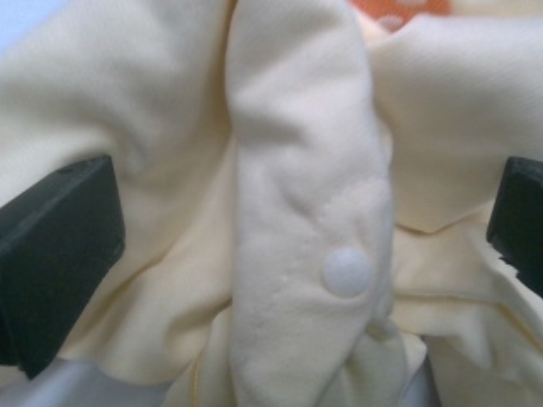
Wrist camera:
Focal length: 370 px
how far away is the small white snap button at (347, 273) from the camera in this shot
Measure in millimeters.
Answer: approx. 67 mm
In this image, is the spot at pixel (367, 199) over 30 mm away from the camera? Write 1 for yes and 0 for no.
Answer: 1
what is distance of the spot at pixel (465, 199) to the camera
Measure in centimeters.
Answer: approx. 10.3 cm
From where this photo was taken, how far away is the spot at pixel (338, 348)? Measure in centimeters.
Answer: approx. 6.4 cm
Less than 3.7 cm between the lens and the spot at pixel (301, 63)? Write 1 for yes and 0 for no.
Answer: 0
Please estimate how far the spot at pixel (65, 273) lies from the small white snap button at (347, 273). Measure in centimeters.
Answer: approx. 5.0 cm
